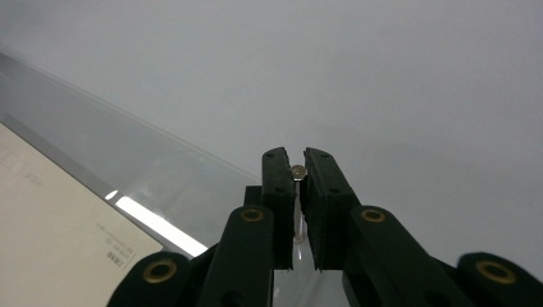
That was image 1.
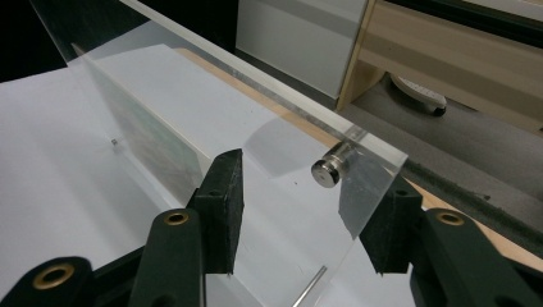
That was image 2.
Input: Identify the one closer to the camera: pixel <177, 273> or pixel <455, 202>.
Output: Pixel <177, 273>.
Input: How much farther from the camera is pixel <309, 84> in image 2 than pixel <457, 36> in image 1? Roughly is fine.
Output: 1432 millimeters.
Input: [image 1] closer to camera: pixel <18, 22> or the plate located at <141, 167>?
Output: The plate located at <141, 167>.
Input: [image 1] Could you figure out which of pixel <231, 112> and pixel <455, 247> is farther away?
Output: Pixel <231, 112>.
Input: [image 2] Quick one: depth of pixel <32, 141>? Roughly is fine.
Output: 373 millimeters.
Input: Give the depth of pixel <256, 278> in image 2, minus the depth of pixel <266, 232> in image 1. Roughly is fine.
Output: 204 millimeters.
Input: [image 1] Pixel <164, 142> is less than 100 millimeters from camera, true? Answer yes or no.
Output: No.
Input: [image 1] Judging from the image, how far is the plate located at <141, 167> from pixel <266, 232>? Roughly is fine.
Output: 135 millimeters.
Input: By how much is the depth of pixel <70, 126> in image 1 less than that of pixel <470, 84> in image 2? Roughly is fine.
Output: 900 millimeters.
